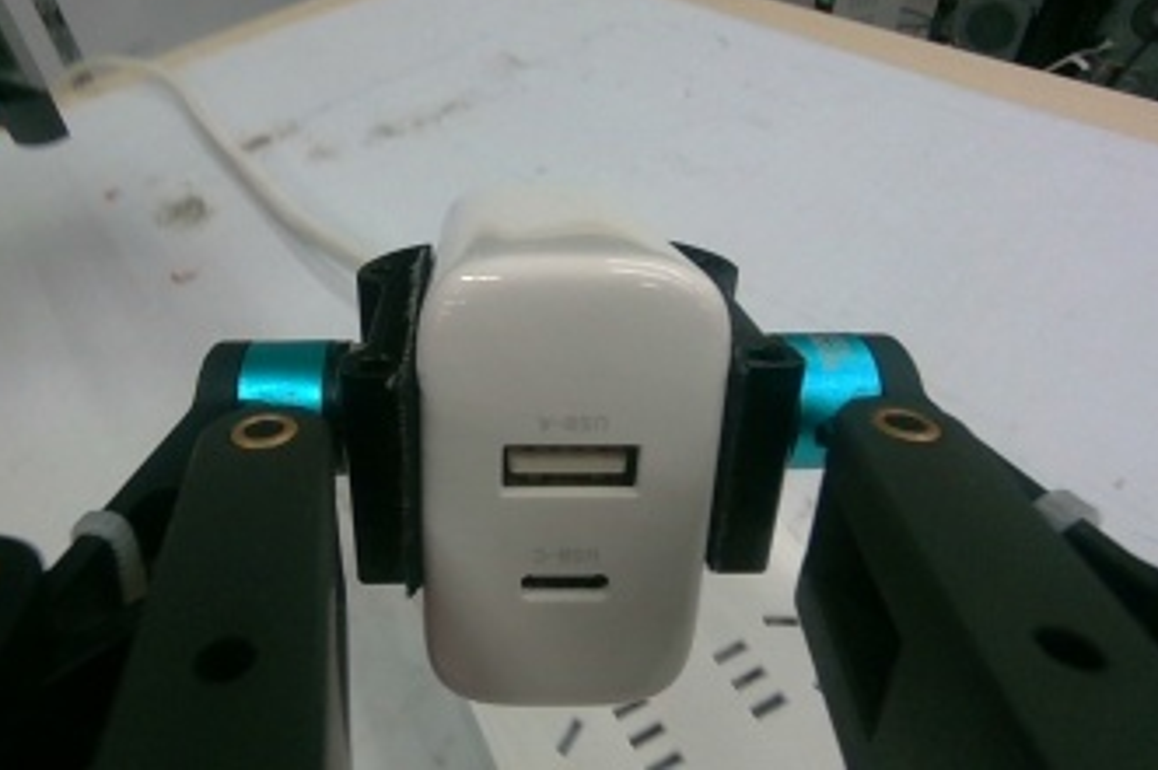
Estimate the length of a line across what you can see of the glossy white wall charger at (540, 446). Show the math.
Actual size ~ 3.3 cm
Edges: (421, 446), (715, 446)
Size in pixels = 715 - 421 = 294 px
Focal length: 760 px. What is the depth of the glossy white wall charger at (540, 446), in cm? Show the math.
Depth = focal length * actual size / size in pixels = 760 * 3.3 / 294 = 8.5 cm
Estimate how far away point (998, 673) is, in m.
0.05
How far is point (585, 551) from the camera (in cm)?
8.9
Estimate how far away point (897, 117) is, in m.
0.36
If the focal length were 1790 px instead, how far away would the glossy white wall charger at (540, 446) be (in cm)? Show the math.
Depth = focal length * actual size / size in pixels = 1790 * 3.3 / 294 = 20.1 cm
